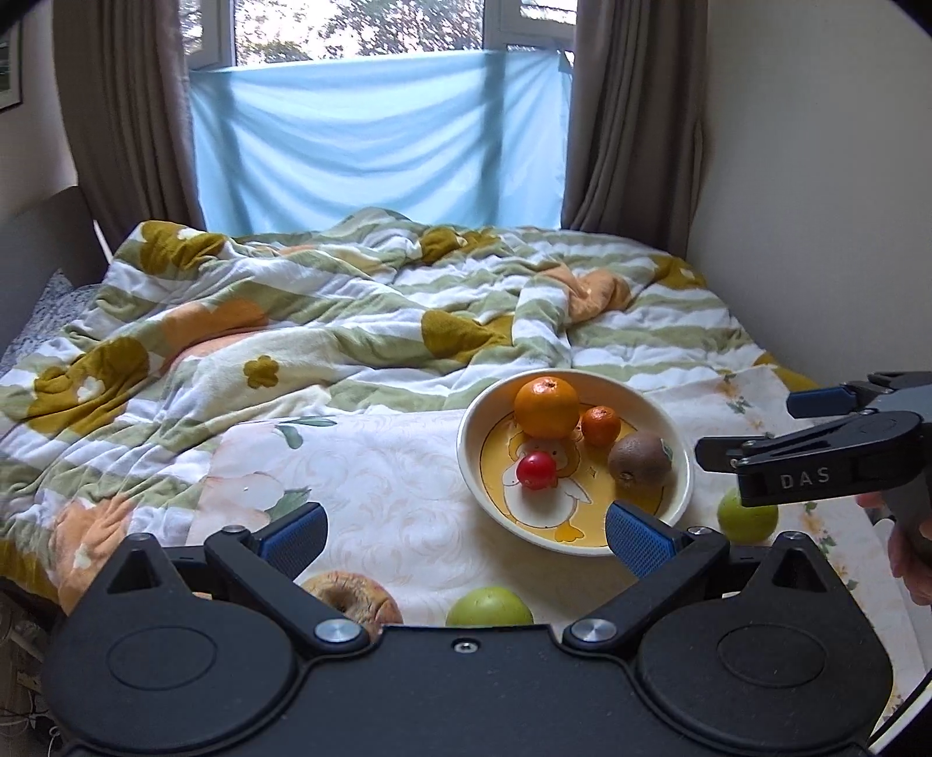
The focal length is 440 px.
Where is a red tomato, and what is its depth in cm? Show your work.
Location: (536, 471)
Endpoints: (515, 473), (556, 469)
Size in pixels = √((556 - 515)² + (473 - 469)²) = 41 px
True size ≈ 3.2 cm
Depth = focal length × true size / size in pixels = 440 × 3.2 / 41 = 34.3 cm
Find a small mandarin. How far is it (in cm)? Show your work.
Location: (601, 425)
Endpoints: (601, 406), (601, 448)
Size in pixels = 448 - 406 = 42 px
True size ≈ 3.6 cm
Depth = focal length × true size / size in pixels = 440 × 3.6 / 42 = 37.7 cm
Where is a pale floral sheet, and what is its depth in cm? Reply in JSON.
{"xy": [396, 483], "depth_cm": 34.7}
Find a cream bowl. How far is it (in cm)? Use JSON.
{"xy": [681, 466], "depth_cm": 32.6}
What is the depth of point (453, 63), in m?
1.060
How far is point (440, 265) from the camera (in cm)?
105.6
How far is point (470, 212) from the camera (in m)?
1.432
